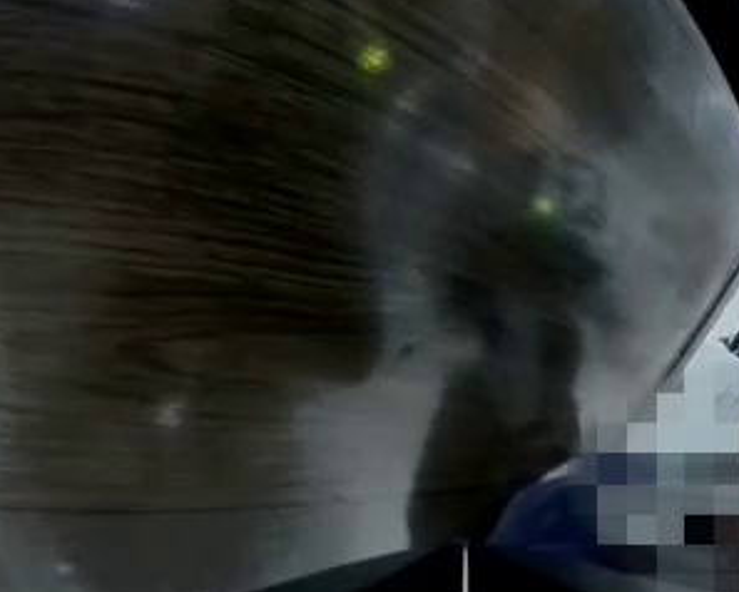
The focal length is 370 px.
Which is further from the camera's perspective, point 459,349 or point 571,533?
point 571,533

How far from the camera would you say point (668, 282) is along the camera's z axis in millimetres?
136

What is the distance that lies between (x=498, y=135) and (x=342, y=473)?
113 millimetres

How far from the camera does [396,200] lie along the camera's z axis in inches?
3.38

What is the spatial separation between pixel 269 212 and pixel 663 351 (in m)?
0.201

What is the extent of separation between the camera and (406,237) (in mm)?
91

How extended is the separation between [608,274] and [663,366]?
0.107 meters

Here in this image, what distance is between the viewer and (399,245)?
0.299ft

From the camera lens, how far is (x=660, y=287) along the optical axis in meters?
0.136

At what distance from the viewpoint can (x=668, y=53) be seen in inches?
3.35

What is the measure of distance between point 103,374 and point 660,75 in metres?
0.169

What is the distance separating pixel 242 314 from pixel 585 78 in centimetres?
10.3

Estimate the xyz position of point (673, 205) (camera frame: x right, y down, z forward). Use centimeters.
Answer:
(11.2, -4.0, 11.5)

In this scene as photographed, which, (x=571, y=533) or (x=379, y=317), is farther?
(x=571, y=533)

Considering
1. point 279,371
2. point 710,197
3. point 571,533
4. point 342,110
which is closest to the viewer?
point 342,110

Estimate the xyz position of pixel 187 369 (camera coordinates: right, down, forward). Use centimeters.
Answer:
(-4.3, 1.6, 8.7)

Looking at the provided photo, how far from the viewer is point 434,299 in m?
0.102

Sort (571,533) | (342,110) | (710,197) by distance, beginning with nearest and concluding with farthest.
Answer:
(342,110)
(710,197)
(571,533)

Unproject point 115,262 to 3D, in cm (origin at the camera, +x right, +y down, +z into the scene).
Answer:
(-5.1, -0.8, 7.2)

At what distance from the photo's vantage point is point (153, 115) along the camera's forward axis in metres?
0.064

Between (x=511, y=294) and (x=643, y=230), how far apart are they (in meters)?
0.061

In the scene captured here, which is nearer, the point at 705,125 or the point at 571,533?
the point at 705,125

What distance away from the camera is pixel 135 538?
4.03 inches
